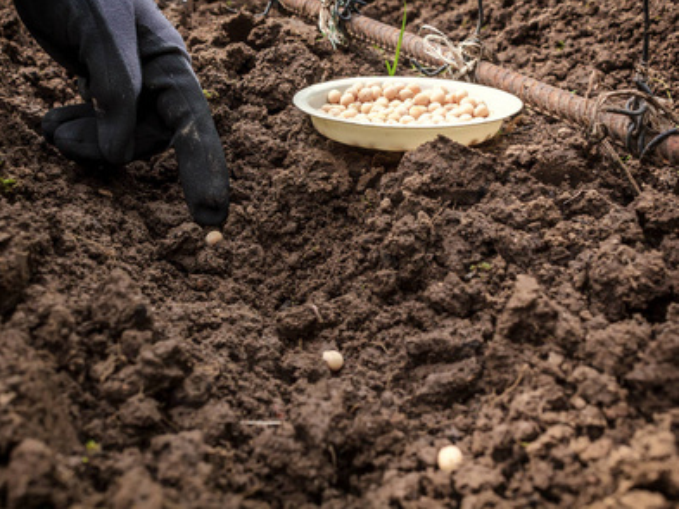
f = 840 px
- Checking: how far is the white ceramic bowl at (405,131) from my camera right now?
- 44.6 centimeters.
- How far away from the viewer does the pile of seeds in bowl at (403,104) sit?
- 49.6 centimeters.
- Give me the range from the camera to the bowl rim at (450,83).
- 51.3 centimeters.
